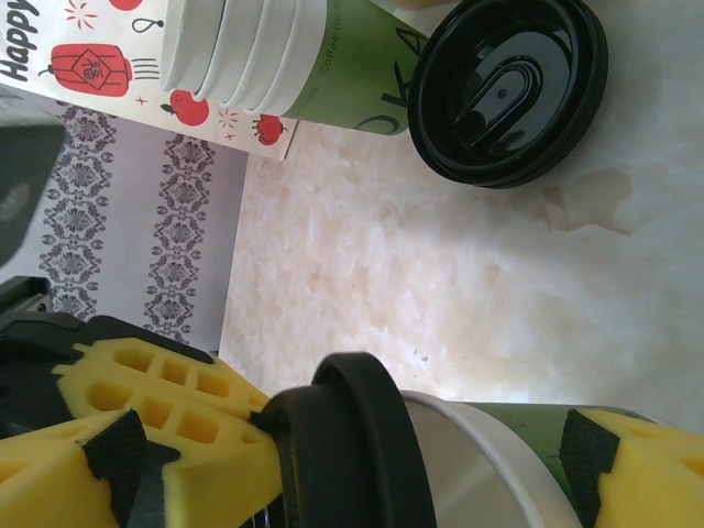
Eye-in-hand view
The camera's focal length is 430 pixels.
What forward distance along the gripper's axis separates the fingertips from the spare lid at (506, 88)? 15.2 cm
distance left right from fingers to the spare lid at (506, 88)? right 7.3 cm
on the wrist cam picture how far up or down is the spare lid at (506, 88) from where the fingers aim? up 6.1 cm
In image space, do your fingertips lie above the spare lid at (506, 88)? no
